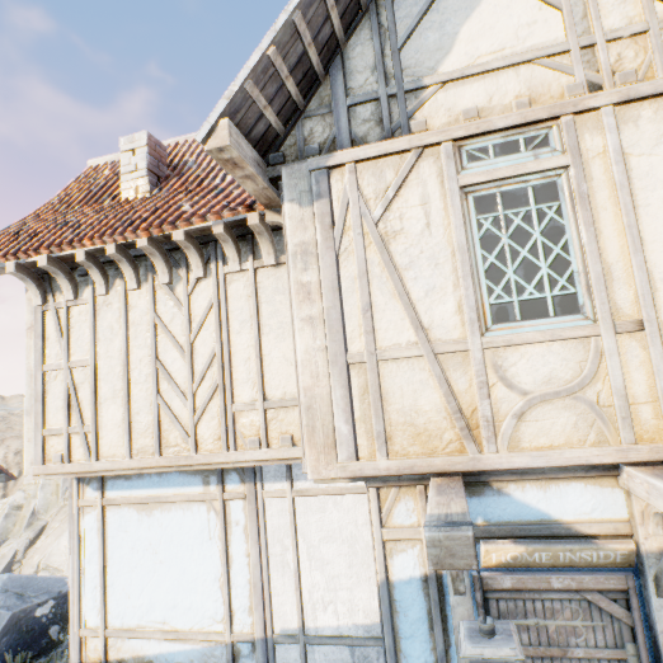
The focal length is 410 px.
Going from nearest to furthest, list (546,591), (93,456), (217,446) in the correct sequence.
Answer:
(546,591) < (217,446) < (93,456)

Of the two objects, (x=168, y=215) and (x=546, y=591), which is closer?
(x=546, y=591)

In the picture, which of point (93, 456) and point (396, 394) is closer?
point (396, 394)

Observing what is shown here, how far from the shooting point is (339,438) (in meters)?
3.59

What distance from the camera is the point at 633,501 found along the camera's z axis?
3.03m

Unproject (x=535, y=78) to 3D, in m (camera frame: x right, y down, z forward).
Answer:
(1.91, -2.37, 3.71)

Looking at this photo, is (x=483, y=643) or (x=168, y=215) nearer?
(x=483, y=643)

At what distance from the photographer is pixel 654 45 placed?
3432 mm

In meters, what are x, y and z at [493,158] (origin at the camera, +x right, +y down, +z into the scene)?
(1.44, -1.53, 3.53)

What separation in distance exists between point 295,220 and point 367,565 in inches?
169

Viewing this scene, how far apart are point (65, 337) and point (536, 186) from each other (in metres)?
6.24

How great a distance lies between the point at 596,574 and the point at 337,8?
5471 mm

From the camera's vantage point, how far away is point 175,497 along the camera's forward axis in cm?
590

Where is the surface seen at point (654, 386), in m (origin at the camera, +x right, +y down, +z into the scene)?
(2.49, 0.42, 3.02)

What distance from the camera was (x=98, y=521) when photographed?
6.23 meters

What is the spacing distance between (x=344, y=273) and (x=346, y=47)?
2.49 meters

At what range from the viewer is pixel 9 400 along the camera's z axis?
2680 inches

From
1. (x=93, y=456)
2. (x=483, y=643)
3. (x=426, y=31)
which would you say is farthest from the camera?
(x=93, y=456)

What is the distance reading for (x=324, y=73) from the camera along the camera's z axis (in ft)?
13.8

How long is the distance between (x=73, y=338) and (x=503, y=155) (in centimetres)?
598

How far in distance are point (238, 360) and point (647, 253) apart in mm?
4380

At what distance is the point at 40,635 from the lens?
8579 mm

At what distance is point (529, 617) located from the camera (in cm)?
321
